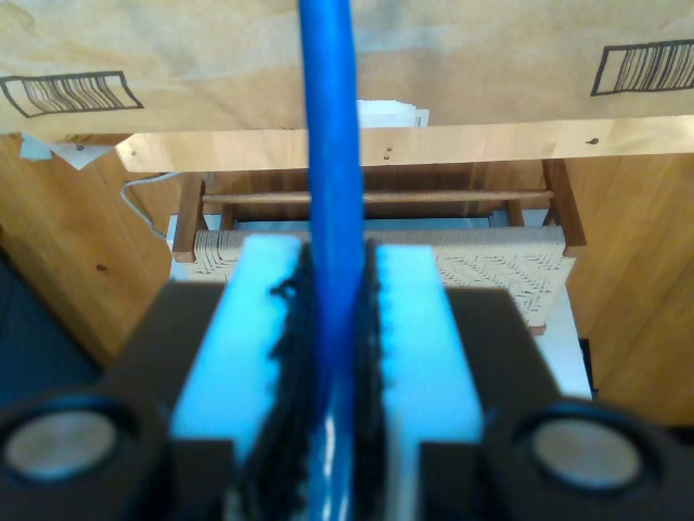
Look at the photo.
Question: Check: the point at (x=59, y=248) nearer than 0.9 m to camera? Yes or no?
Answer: No

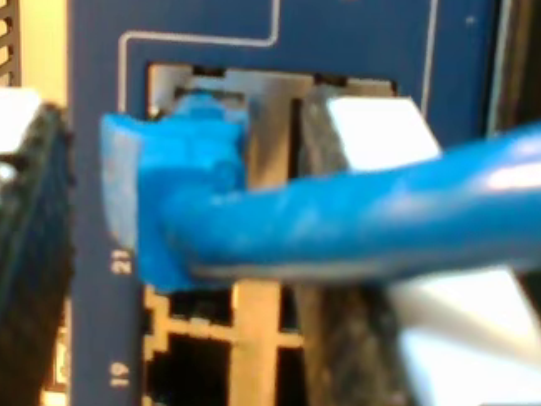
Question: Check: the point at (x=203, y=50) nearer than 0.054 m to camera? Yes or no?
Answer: No

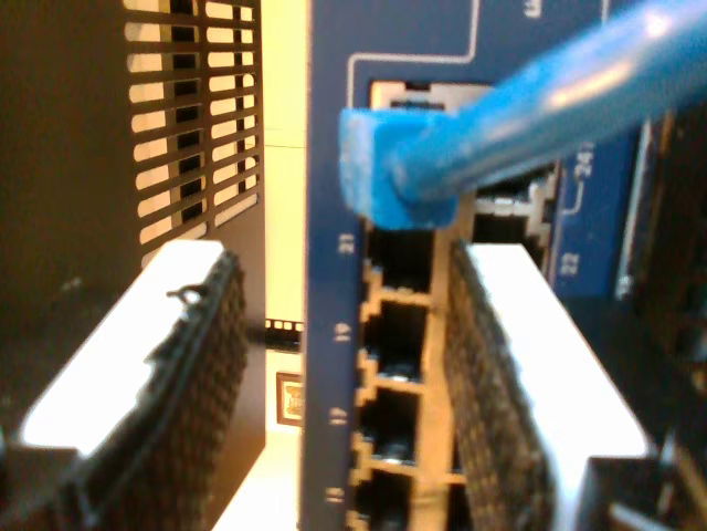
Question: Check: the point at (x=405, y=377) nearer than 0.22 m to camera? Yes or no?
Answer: Yes

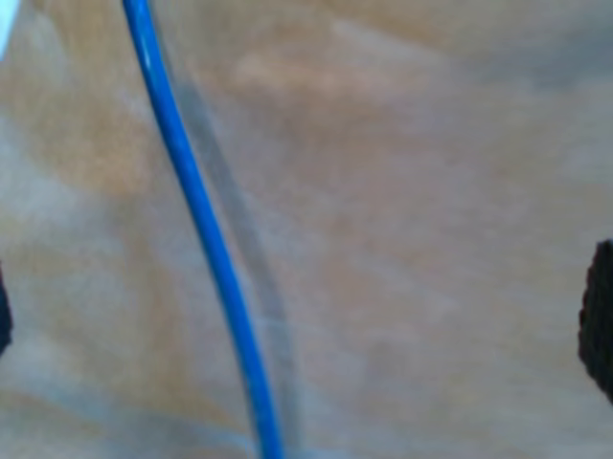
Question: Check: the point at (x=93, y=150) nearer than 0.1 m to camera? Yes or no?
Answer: No

